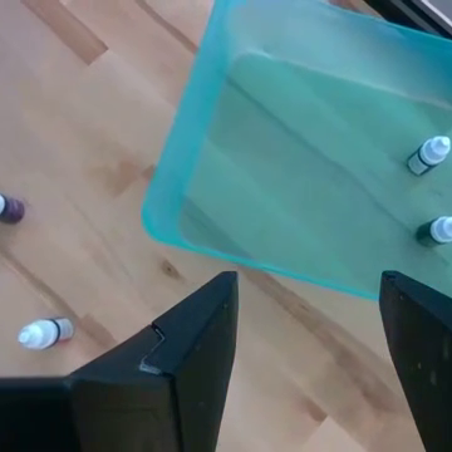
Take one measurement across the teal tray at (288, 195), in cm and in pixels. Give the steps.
Actual size ~ 19.0 cm
Opposite edges: (337, 289), (407, 29)
Apparent size = sqrt((407 - 337)**2 + (289 - 29)**2) = 269 px
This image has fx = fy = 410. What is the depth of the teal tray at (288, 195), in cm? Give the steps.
Depth = focal length * actual size / apparent size = 410 * 19.0 / 269 = 29.0 cm
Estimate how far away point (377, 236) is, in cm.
31.7
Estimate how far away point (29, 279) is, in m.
0.294
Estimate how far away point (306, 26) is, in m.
0.300
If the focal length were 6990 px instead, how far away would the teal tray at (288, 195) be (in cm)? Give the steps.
Depth = focal length * actual size / apparent size = 6990 * 19.0 / 269 = 493.7 cm
